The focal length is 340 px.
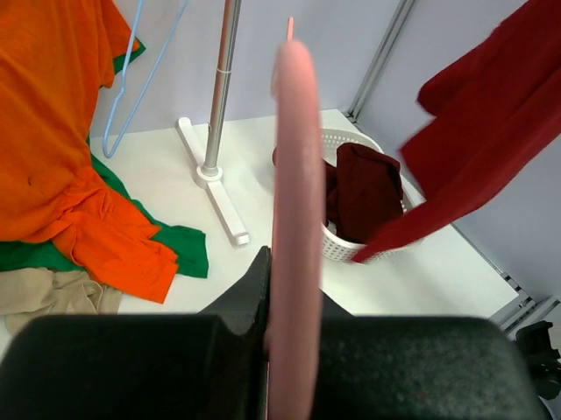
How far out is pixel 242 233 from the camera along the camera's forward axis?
0.63m

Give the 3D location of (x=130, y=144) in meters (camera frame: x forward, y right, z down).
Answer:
(0.735, -0.328, -0.148)

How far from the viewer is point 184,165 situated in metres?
0.74

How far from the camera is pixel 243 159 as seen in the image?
800 millimetres

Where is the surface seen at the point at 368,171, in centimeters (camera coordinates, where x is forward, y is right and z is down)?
(66.8, 17.0, -8.1)

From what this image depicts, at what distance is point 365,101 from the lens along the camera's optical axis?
107.8cm

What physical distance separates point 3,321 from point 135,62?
48.6cm

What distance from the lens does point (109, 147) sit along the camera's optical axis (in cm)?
71.6

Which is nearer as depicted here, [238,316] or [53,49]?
[238,316]

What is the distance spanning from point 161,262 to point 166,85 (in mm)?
389

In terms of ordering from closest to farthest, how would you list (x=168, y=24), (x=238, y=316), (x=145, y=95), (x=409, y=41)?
(x=238, y=316), (x=168, y=24), (x=145, y=95), (x=409, y=41)

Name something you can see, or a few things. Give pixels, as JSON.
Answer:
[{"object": "hanger", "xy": [291, 220]}]

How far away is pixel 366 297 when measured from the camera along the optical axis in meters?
0.64

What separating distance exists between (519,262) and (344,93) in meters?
0.66

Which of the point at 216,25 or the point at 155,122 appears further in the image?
the point at 155,122

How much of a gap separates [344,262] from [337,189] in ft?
0.48

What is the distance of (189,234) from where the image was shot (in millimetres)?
605

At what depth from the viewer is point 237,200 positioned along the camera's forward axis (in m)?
0.71
